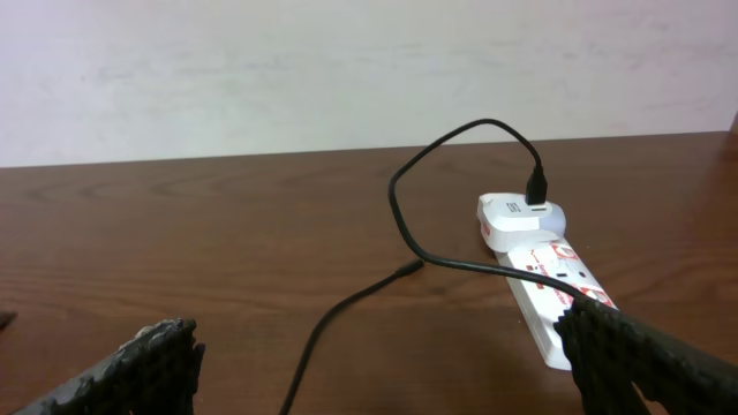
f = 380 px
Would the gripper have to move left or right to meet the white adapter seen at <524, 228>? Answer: Pretty sure it's right.
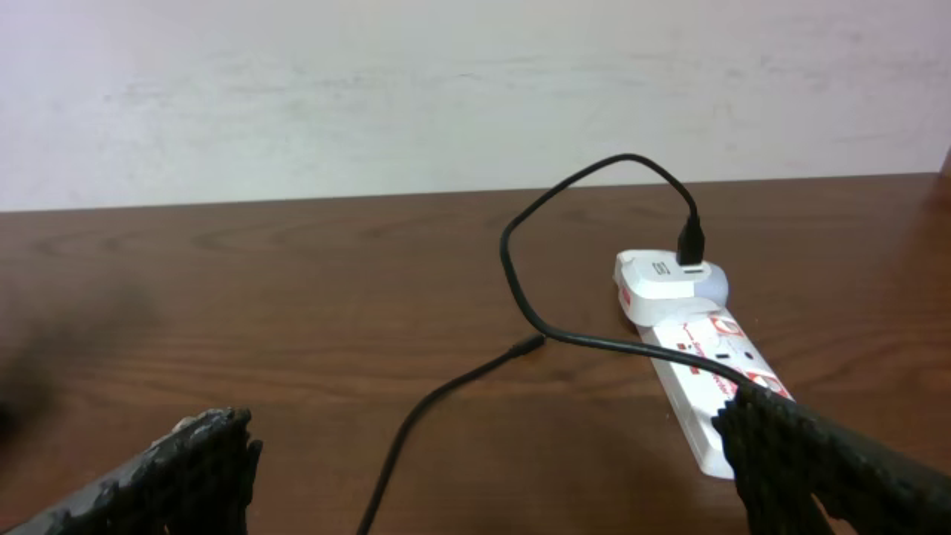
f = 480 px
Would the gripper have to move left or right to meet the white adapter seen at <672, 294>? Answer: Pretty sure it's right.
